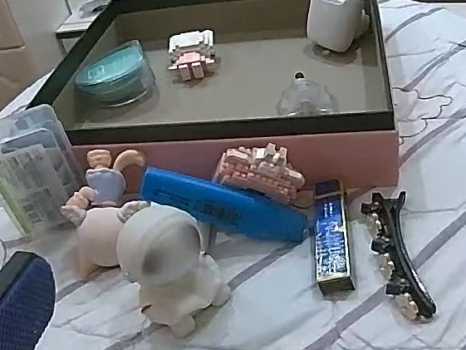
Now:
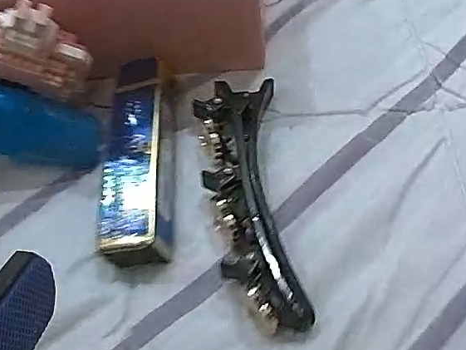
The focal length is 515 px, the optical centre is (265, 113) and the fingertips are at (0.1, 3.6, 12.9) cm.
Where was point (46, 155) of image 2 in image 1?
[274, 234]
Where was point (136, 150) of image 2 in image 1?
[334, 230]
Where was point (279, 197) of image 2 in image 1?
[413, 254]
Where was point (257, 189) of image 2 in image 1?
[402, 250]
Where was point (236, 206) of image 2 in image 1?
[393, 257]
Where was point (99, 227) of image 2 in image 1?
[316, 270]
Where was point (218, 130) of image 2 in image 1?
[379, 219]
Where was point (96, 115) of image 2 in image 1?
[303, 212]
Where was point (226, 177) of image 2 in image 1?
[385, 244]
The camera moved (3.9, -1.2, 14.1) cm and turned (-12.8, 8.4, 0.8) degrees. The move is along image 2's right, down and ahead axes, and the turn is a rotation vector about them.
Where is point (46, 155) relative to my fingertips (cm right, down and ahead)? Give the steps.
Match in image 1: (274, 234)
Lens distortion: too large to triangulate
Depth by eye ~ 17.4 cm
Right of the camera ~ -7.9 cm
Down from the camera ~ 1.5 cm
Offset = (right, down, depth) - fingertips = (-7.9, 1.5, 17.4) - (0.1, 3.6, 12.9) = (-8.0, -2.1, 4.5) cm
Between the fingers? no
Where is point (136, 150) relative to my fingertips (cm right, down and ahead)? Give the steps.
Match in image 1: (334, 230)
Lens distortion: small
Without the rotation = (334, 230) rotated by (12.8, -8.4, -0.8) degrees = (258, 112)
Shift in x = 258 - 136 = 122 px
Pixels from centre = 258 - 265 = -7 px
Depth = (focal length * move right - pixels from centre * move ahead) / shift = (515 * 3.9 - (-7) * 14.1) / 122 = (2008.5 - (-98.7)) / 122 = 2107.2 / 122 = 17.3 cm
Right of the camera = (x - centre x) * depth / focal length = (136 - 265) * 17.3 / 515 = -4.3 cm
Down from the camera = (y - centre y) * depth / focal length = (150 - 113) * 17.3 / 515 = 1.2 cm
Offset = (right, down, depth) - fingertips = (-4.3, 1.2, 17.3) - (0.1, 3.6, 12.9) = (-4.4, -2.4, 4.4) cm
Between the fingers? no
